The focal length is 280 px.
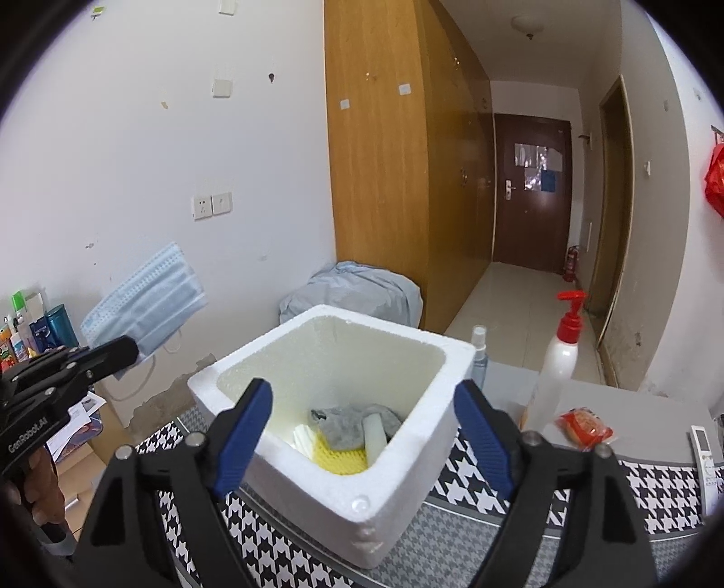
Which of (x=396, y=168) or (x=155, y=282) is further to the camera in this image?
(x=396, y=168)

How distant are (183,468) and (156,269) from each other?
13.3 centimetres

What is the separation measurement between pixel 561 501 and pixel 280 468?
0.305 m

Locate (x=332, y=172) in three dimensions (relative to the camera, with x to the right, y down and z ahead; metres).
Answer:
(-0.169, -0.776, 1.453)

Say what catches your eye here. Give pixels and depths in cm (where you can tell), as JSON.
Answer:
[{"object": "crumpled pale blue sheet", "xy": [358, 290], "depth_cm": 136.7}, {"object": "grey cloth", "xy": [349, 423], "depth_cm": 28.1}, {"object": "white foam box", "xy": [317, 317], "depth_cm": 28.9}, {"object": "red packet", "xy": [584, 428], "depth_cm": 25.3}, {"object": "yellow sponge", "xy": [344, 459], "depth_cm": 25.9}, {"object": "small spray bottle", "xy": [480, 358]}]

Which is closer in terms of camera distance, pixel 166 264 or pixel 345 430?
pixel 166 264

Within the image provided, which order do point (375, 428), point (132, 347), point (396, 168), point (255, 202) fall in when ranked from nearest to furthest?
point (132, 347) < point (375, 428) < point (255, 202) < point (396, 168)

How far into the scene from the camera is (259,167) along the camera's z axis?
107.8 cm

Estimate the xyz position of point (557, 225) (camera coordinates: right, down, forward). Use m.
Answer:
(2.479, -1.049, 2.779)

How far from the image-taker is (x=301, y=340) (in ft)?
0.905

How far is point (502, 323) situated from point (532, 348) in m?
0.391

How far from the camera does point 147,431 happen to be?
2.669 ft

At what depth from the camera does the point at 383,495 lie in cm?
11.0

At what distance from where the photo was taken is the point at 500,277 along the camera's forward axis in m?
2.937

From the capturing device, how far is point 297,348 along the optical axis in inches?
10.76

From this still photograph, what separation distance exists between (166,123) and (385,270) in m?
1.287

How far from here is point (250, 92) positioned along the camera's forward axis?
2.912ft

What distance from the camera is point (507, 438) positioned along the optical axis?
0.069 meters
